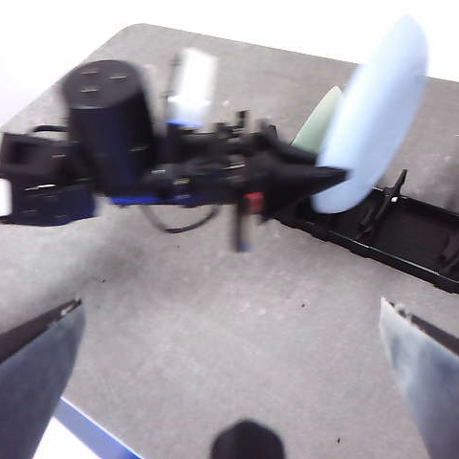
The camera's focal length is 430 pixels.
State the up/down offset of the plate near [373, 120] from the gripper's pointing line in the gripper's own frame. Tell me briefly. Shift 2.5 cm up to line up.
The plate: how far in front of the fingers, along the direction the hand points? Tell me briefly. 26.1 cm ahead.
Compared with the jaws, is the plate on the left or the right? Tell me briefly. I'm going with right.
